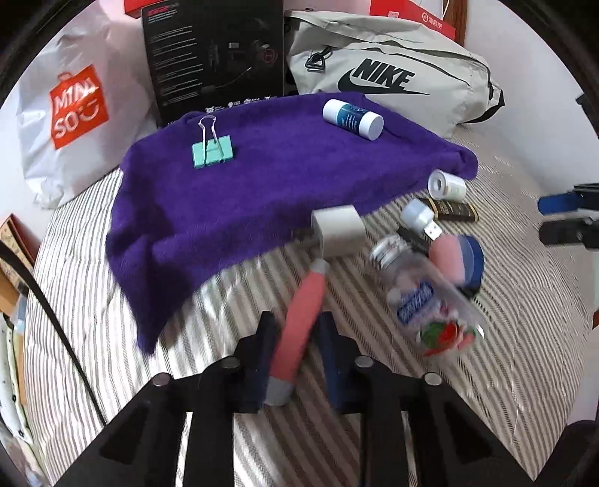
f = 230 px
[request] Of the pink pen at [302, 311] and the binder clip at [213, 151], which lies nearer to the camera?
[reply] pink pen
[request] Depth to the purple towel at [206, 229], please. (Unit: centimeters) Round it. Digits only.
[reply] 12
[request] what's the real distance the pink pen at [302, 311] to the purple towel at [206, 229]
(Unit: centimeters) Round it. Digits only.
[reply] 7
